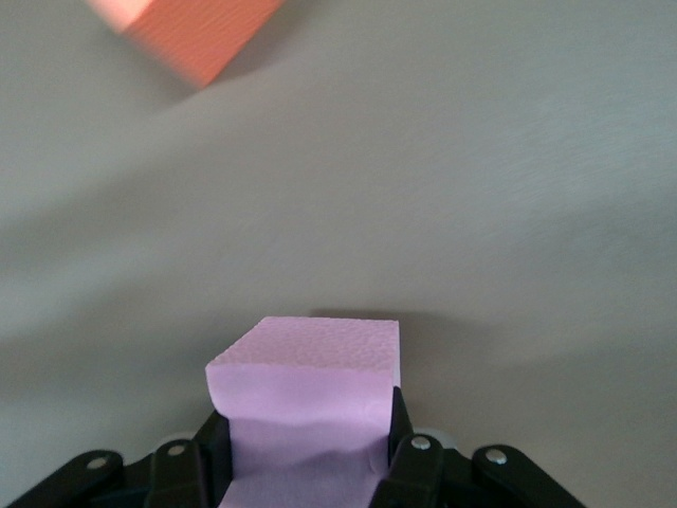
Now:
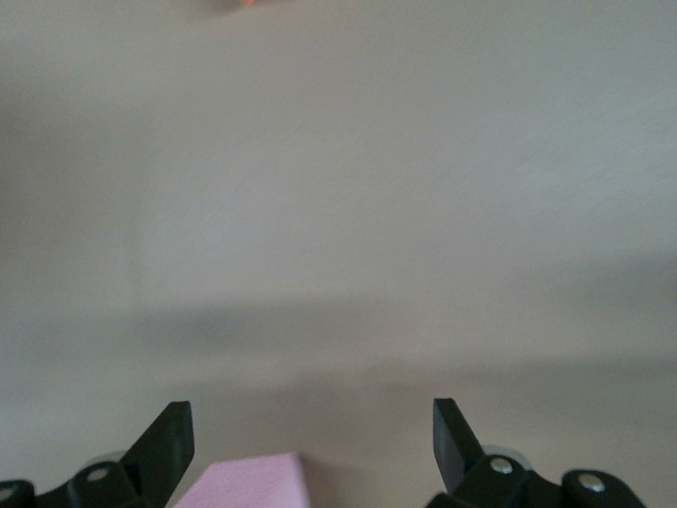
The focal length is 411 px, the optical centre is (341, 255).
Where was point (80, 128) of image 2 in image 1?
[45, 243]
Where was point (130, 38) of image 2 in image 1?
[89, 132]
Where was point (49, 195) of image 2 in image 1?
[18, 325]
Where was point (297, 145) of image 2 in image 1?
[300, 235]
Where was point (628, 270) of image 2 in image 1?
out of view
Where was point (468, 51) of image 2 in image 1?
[501, 90]
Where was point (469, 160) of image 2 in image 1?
[523, 229]
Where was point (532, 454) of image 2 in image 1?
out of view
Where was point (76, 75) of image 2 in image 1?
[34, 183]
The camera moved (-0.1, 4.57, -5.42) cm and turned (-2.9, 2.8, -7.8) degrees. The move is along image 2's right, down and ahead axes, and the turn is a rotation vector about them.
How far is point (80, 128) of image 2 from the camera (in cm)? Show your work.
Same point in image 1: (45, 243)
Lens distortion: small
With the camera's turn undone = (45, 243) rotated by (2.9, -2.8, 7.8) degrees = (18, 178)
Parallax in x = 18 − 80 = -62 px
Pixels from centre = 18 − 341 = -323 px
Depth = (focal length × move right − pixels from centre × move ahead) / parallax = (411 × (-0.1) − (-323) × (-5.42)) / (-62) = (-41.1 − 1750.66) / (-62) = -1791.76 / (-62) = 28.9 cm
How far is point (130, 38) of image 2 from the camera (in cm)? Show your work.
Same point in image 1: (89, 132)
Lens distortion: small
With the camera's turn undone = (89, 132) rotated by (2.9, -2.8, 7.8) degrees = (77, 68)
Parallax in x = 77 − 130 = -53 px
Pixels from centre = 77 − 341 = -264 px
Depth = (focal length × move right − pixels from centre × move ahead) / parallax = (411 × (-0.1) − (-264) × (-5.42)) / (-53) = (-41.1 − 1430.88) / (-53) = -1471.98 / (-53) = 27.8 cm
